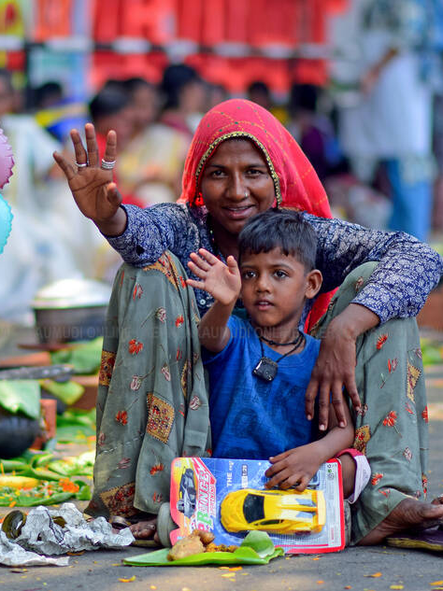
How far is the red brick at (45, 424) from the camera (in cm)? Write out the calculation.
Opposite edges: (50, 398), (40, 449)
Physical span ≈ 20.8 cm
Apparent span = √((50 - 40)² + (449 - 398)²) = 52 px
Focal length ≈ 2400 px
Distance from the camera = focal length × physical span / apparent span = 2400 × 20.8 / 52 = 960.0 cm
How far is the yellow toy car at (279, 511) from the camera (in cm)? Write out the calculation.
Opposite edges: (219, 511), (326, 511)
Physical span ≈ 28.6 cm
Apparent span = 326 - 219 = 107 px
Distance from the camera = focal length × physical span / apparent span = 2400 × 28.6 / 107 = 641.5 cm
